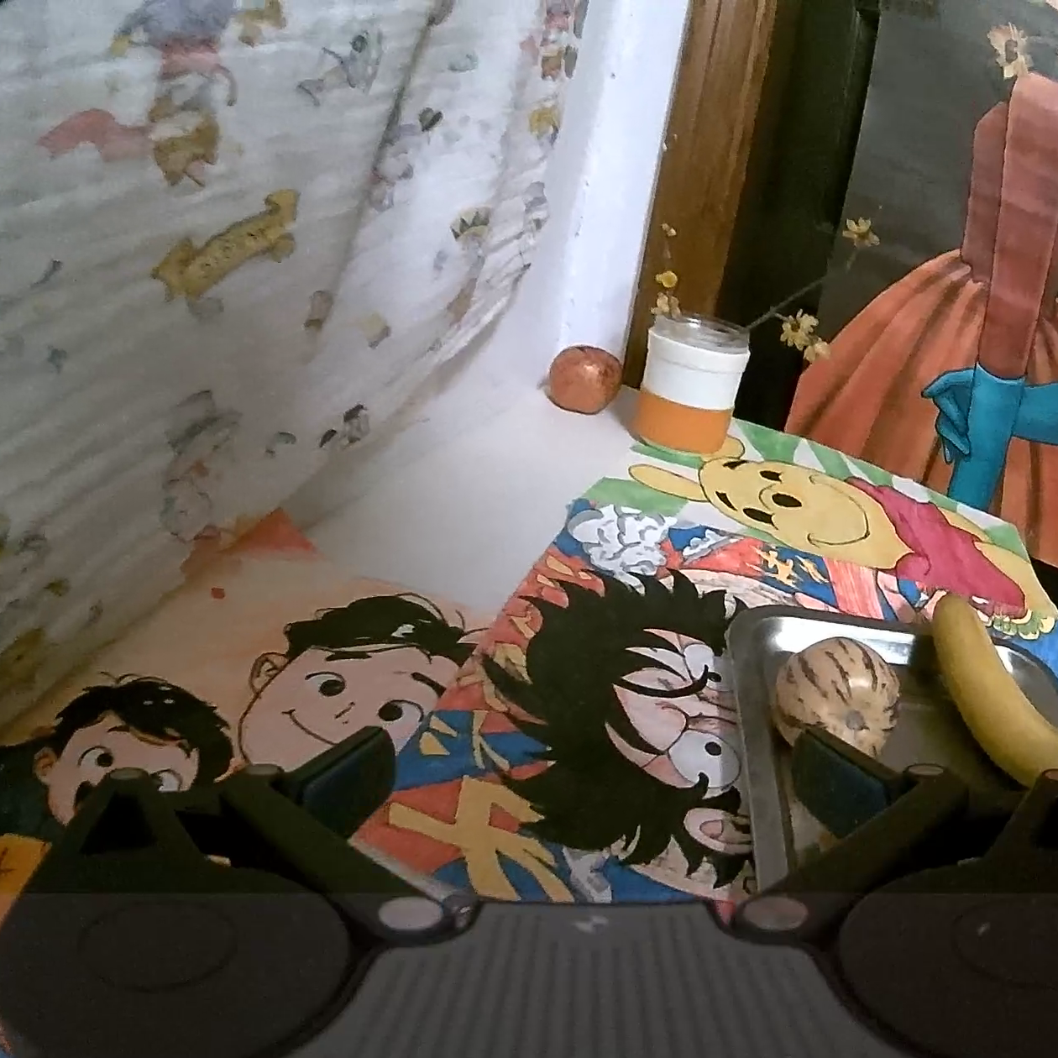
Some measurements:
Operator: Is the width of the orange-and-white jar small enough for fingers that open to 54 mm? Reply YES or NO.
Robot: NO
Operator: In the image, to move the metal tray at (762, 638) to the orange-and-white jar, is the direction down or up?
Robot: up
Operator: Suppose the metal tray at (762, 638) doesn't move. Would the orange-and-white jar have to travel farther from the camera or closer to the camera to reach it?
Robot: closer
